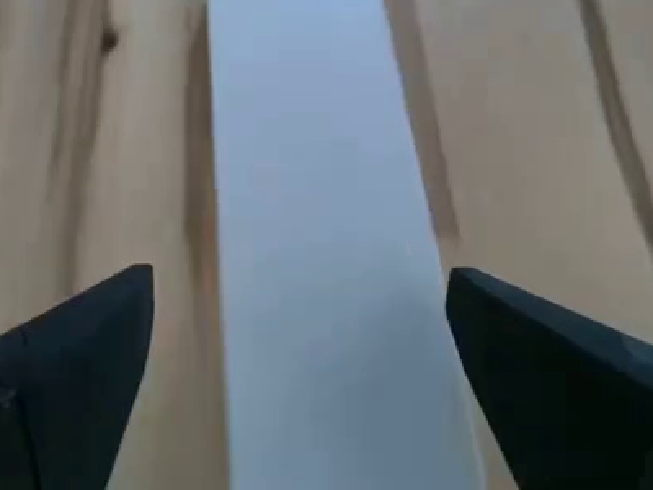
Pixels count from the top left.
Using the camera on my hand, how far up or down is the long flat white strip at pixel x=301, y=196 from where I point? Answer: up 0.6 cm
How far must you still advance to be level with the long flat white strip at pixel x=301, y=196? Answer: ~4.0 cm
